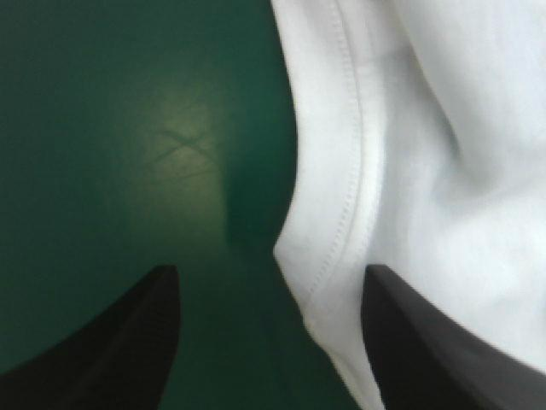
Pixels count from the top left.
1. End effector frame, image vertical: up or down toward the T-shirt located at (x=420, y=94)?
Up
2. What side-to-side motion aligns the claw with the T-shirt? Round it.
Right 4 cm
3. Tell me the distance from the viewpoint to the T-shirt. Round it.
12 cm
